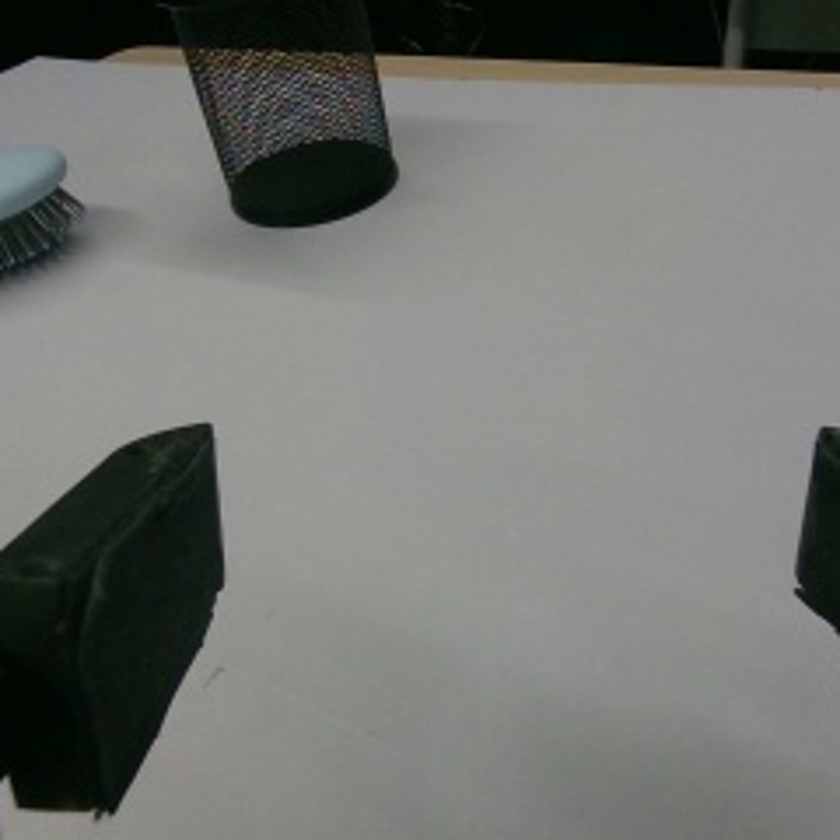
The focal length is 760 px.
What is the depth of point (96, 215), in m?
0.384
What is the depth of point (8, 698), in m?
0.063
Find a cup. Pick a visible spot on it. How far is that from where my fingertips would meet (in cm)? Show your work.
Where the fingertips would meet: pixel (503, 463), depth ≈ 11.2 cm
Cup: pixel (281, 61), depth ≈ 30.0 cm
Forward = object depth - fingertip depth = 30.0 - 11.2 = 18.8 cm
Right of the fingertips ≈ -7.3 cm
Down from the fingertips ≈ -14.8 cm
Distance = sqrt(forward^2 + right^2 + down^2) = sqrt(18.8^2 + (-7.3)^2 + (-14.8)^2) = 25.0 cm
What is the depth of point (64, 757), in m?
0.065
